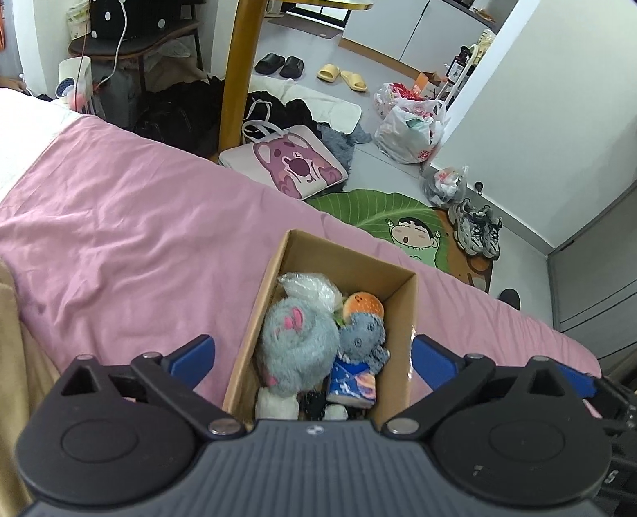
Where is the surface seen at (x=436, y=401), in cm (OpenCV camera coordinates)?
(3.1, 3.7, 6.8)

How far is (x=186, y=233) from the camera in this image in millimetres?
369

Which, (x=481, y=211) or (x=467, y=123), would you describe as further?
(x=481, y=211)

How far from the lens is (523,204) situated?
1.23 m

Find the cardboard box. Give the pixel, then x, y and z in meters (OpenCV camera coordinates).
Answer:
(350, 254), at (0.034, -0.005, 0.320)

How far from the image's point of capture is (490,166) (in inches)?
45.86

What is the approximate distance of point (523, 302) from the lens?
1.15m

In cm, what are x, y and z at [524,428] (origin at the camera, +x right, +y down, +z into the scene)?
(4.8, 3.9, 4.9)

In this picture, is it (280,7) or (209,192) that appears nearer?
(209,192)

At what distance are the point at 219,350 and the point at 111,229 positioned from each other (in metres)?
0.22

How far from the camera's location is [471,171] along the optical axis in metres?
1.23

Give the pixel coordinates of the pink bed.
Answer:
(132, 221)

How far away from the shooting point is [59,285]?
10.90 inches

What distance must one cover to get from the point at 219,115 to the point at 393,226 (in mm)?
758

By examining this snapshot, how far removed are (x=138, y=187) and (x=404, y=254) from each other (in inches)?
16.06

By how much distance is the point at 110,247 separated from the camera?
0.32 metres

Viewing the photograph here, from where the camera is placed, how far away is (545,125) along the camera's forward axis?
89.1 cm

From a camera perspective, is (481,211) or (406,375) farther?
(481,211)

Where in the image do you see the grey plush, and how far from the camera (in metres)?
[296, 343], 0.279 metres

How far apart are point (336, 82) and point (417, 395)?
173.3 cm
